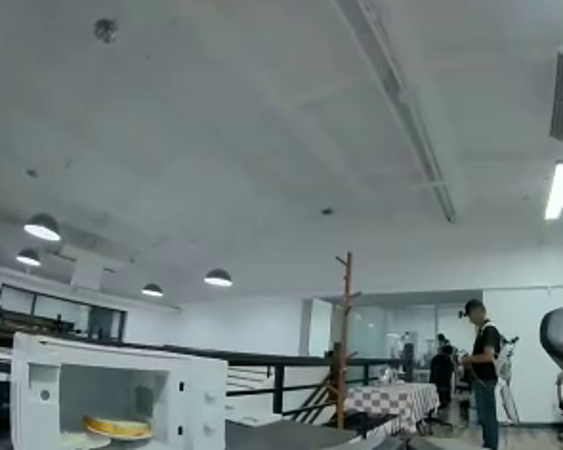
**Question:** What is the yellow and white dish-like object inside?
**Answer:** It is inside the white microwave.

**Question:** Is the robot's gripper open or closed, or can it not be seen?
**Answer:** No gripper is visible

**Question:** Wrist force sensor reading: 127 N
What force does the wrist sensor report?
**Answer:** 127 N

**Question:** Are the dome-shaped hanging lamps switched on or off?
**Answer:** The hanging lamps are switched on.

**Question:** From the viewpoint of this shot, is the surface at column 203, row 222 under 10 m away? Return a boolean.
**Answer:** true

